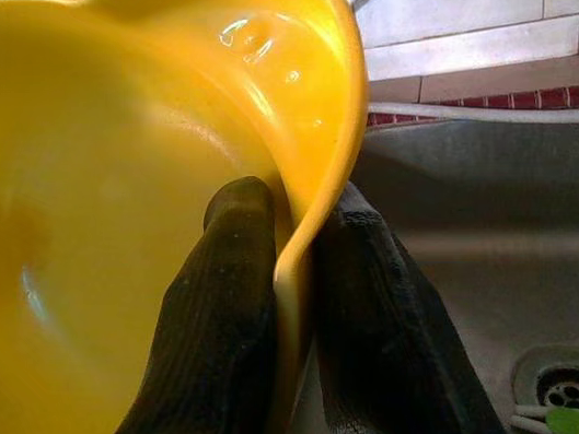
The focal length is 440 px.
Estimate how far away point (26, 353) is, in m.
0.12
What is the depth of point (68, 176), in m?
0.12
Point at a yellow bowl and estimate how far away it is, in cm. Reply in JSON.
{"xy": [82, 116], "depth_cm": 11.2}
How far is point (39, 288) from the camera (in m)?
0.13
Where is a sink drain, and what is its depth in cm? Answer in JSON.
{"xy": [555, 375], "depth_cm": 33.6}
